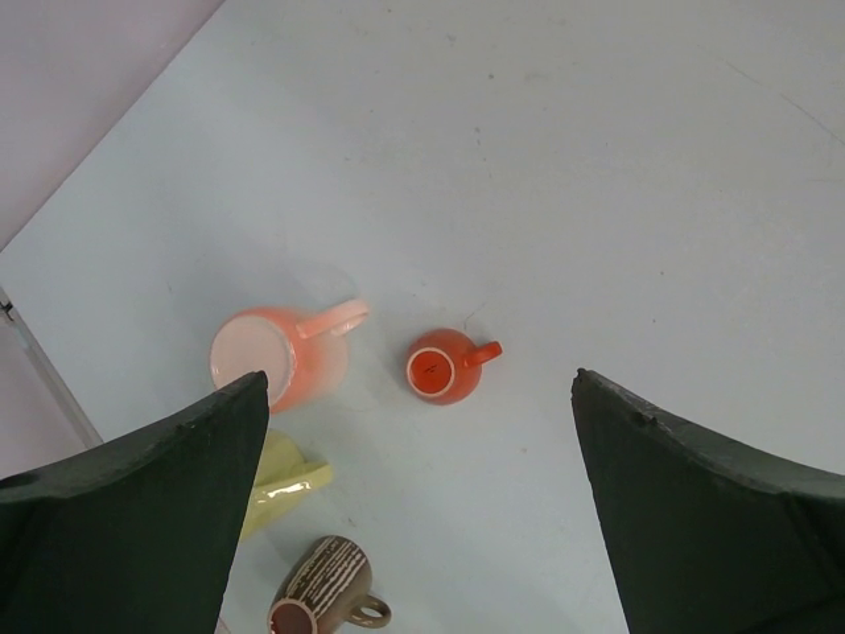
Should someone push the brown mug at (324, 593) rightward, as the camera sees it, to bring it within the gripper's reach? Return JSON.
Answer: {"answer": "yes"}
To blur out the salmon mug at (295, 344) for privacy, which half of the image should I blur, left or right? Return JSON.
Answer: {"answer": "left"}
